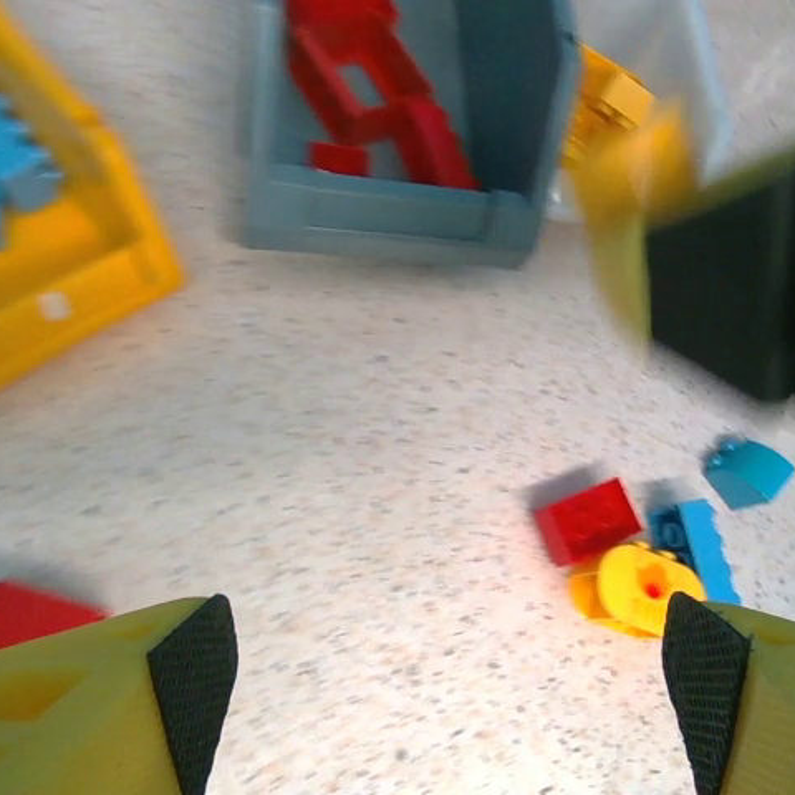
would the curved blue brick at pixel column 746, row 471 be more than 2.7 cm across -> yes
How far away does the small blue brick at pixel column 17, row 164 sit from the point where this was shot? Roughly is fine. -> 29 cm
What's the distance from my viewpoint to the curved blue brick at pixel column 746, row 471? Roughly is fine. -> 37 cm
